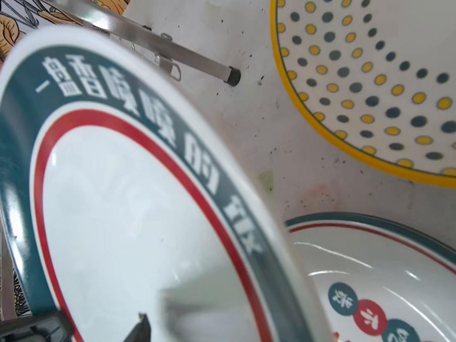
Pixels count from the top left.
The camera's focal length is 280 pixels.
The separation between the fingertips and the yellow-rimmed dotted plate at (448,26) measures 17.2 cm.
